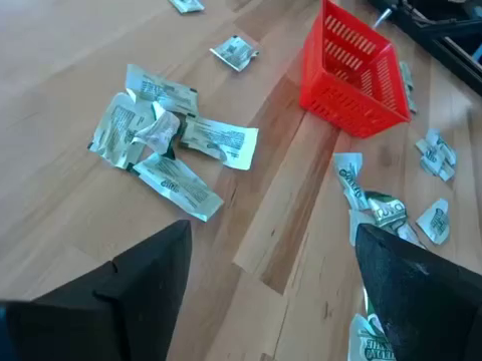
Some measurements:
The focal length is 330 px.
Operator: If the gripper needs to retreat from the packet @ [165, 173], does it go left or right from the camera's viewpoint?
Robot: Right.
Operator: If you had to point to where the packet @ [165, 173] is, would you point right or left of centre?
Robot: Left.
